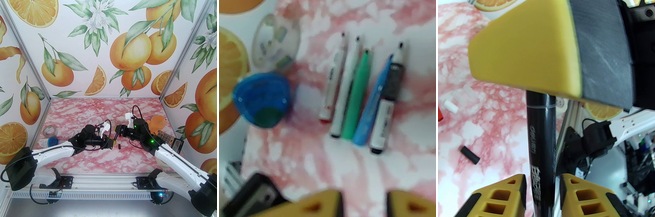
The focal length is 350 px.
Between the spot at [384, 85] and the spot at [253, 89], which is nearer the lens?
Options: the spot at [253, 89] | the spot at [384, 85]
the spot at [384, 85]

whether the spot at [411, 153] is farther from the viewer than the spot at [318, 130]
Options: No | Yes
No

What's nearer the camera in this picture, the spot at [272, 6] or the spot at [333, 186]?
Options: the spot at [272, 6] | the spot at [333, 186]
the spot at [333, 186]

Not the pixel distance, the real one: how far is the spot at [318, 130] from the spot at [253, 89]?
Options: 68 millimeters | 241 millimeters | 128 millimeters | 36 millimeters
128 millimeters

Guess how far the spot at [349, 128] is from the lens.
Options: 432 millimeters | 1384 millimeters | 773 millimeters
432 millimeters

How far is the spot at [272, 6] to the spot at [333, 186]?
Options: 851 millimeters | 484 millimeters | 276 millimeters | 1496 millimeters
484 millimeters

